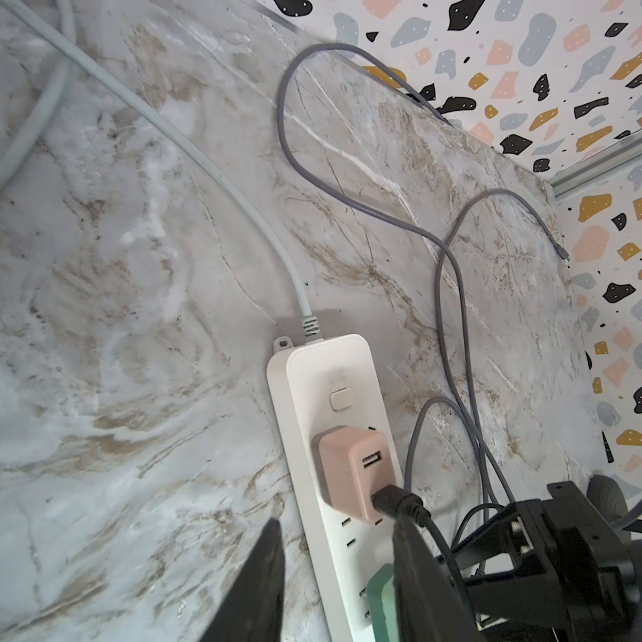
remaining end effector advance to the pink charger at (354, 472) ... 7.7 cm
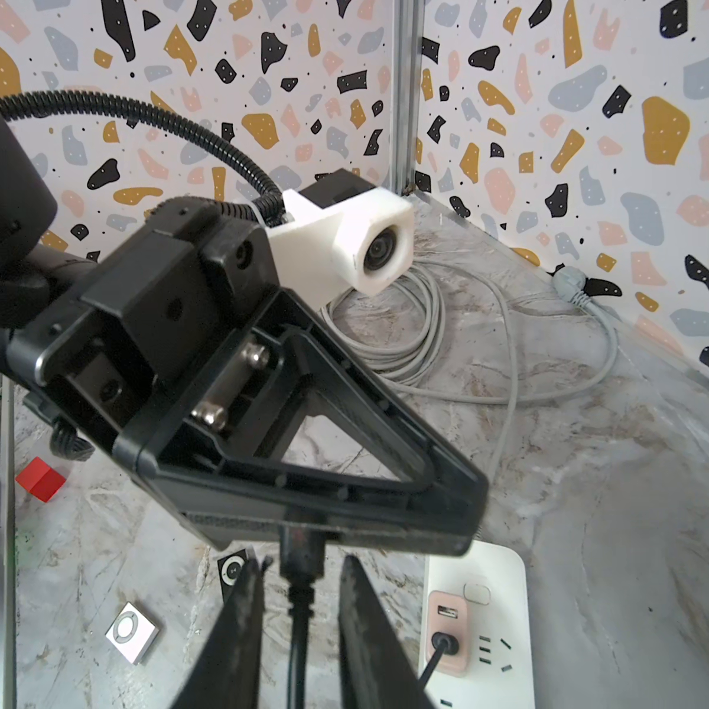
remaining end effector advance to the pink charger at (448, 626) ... 9.6 cm
